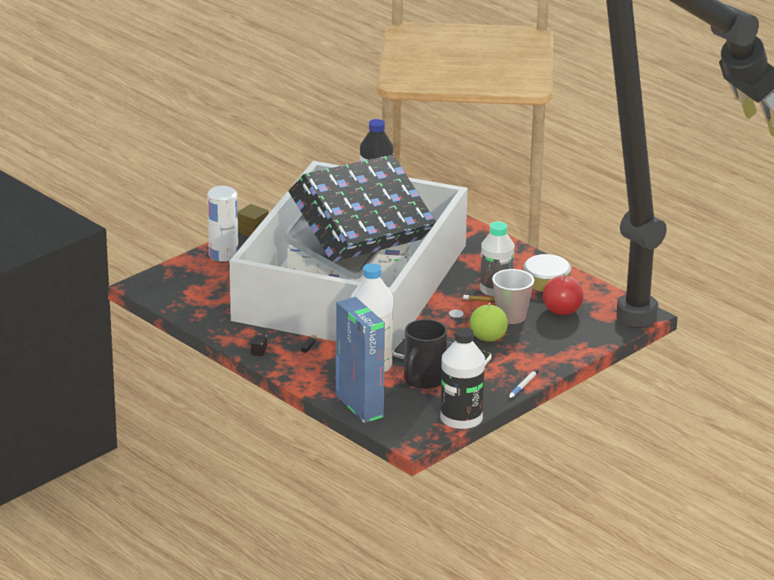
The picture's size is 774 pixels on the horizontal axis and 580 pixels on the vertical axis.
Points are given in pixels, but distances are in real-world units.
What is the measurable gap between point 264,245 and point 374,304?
34.9cm

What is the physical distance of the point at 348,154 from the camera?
22.686ft

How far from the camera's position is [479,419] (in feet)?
13.368

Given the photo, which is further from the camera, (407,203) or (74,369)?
(74,369)

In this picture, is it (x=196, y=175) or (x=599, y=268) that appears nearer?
(x=599, y=268)

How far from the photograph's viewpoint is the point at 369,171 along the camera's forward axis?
4415mm

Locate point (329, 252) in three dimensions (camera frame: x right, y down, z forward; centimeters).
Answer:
(-10.0, -6.5, 430.7)

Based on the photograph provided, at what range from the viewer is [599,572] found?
5268 millimetres

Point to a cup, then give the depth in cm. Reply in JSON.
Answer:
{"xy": [513, 293], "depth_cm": 431.0}

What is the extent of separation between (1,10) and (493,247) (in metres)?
3.698

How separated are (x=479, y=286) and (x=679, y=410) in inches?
57.95

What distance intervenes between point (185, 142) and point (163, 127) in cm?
11.5

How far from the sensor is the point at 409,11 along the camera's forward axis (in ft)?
25.444

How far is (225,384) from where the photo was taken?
5887 millimetres

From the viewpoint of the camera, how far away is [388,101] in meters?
6.241

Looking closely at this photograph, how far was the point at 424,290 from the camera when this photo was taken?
4380 millimetres

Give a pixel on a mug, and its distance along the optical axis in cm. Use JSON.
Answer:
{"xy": [424, 353], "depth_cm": 413.2}

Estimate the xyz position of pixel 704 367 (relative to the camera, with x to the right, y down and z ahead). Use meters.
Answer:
(0.759, 0.185, 5.976)

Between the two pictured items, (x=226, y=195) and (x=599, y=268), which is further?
(x=599, y=268)
